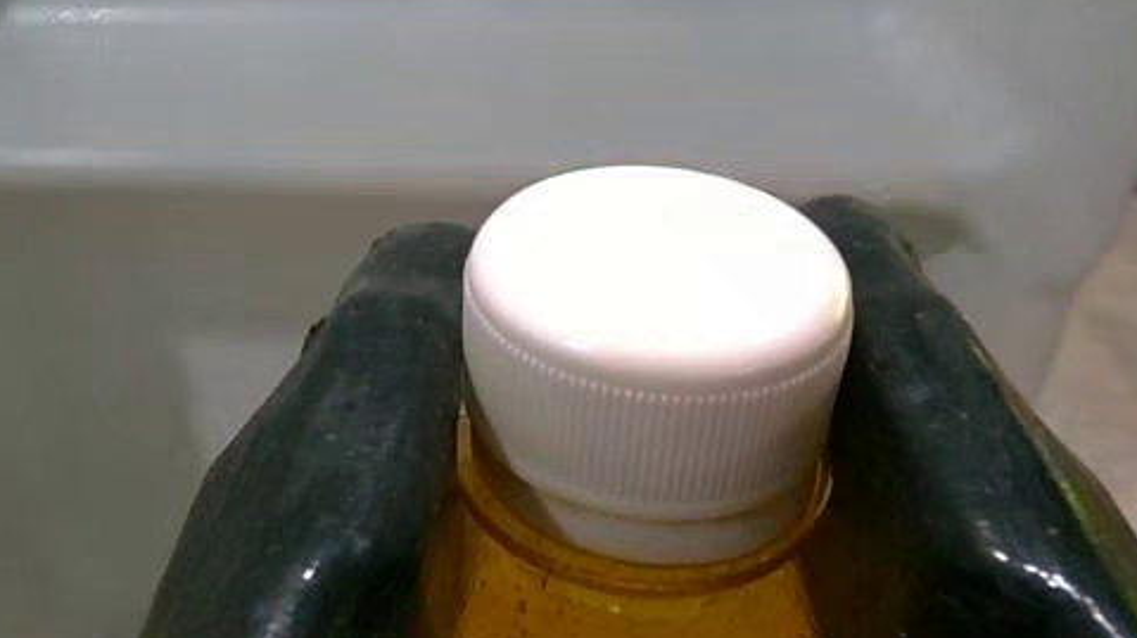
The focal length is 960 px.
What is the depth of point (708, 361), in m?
0.062
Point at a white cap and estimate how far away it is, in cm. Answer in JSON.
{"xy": [656, 311], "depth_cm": 6.5}
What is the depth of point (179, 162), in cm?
19.5
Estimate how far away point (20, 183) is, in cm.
19.8
